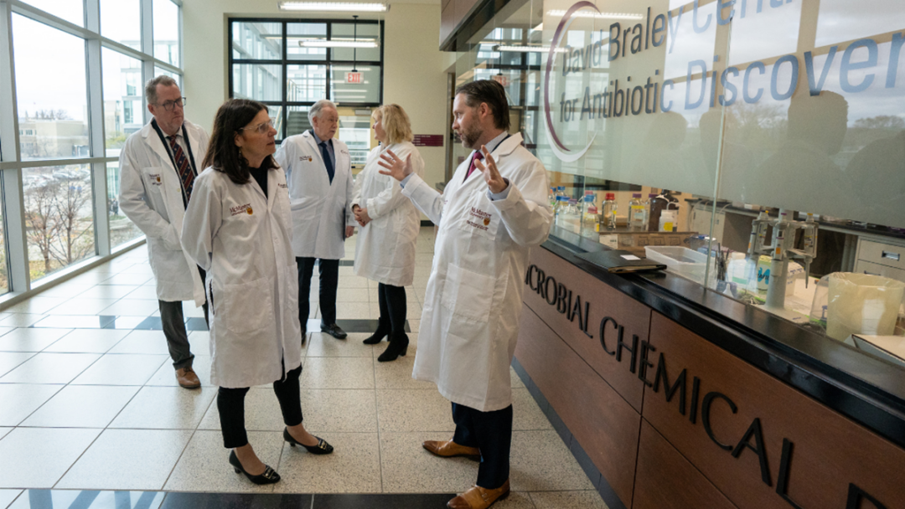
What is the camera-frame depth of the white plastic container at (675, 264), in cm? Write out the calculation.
Opposite edges: (644, 247), (707, 271)
Actual size across the view ≈ 26.2 cm
Size in pixels = sqrt((707 - 644)^2 + (271 - 247)^2) = 67 px
Focal length ≈ 580 px
Depth = focal length * actual size / size in pixels = 580 * 26.2 / 67 = 226.8 cm
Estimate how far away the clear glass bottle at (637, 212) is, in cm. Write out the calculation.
Opposite edges: (638, 192), (637, 231)
Actual size across the view ≈ 19.2 cm
Size in pixels = sqrt((638 - 637)^2 + (231 - 192)^2) = 39 px
Depth = focal length * actual size / size in pixels = 580 * 19.2 / 39 = 285.5 cm
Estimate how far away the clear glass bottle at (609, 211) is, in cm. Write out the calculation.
Opposite edges: (610, 192), (608, 230)
Actual size across the view ≈ 20.7 cm
Size in pixels = sqrt((610 - 608)^2 + (230 - 192)^2) = 38 px
Depth = focal length * actual size / size in pixels = 580 * 20.7 / 38 = 315.9 cm
